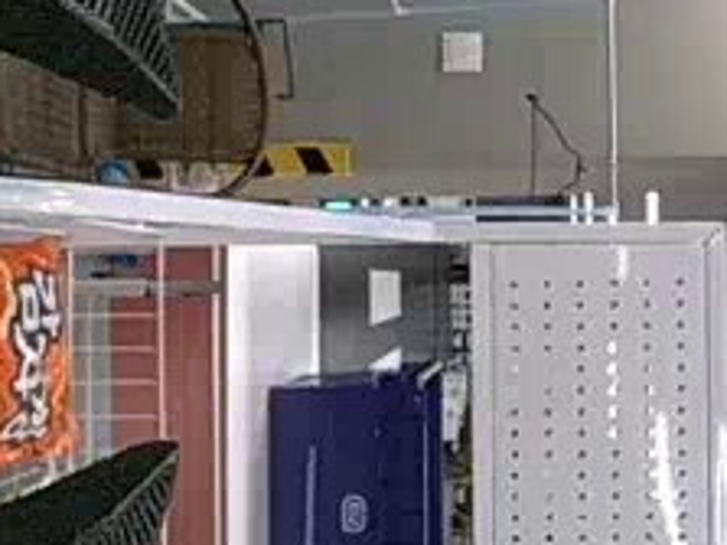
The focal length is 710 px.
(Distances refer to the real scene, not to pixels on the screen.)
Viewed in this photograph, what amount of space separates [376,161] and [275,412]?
42.02 inches

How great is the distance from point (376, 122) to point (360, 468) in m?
1.235

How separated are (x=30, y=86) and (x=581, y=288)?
4.811 ft

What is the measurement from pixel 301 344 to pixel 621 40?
1.350 meters

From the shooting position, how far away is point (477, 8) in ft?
7.259

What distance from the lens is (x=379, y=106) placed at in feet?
7.511

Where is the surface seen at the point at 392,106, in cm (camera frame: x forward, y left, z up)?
(228.0, -10.0, 53.4)

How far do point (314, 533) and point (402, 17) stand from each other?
158.6cm

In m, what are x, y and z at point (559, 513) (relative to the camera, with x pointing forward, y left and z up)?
(0.492, -0.141, -0.174)

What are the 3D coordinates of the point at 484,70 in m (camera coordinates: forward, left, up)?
(2.213, -0.386, 0.641)

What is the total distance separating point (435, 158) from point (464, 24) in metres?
0.433

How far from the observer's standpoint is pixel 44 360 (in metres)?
0.428

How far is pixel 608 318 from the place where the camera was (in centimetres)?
48.8

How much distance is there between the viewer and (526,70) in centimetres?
218.4

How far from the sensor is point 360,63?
7.543 ft

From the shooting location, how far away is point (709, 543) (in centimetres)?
47.9

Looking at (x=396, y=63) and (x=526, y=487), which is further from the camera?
(x=396, y=63)

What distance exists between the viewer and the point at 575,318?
19.31 inches

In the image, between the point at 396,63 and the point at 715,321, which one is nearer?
the point at 715,321

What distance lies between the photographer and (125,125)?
169.9cm
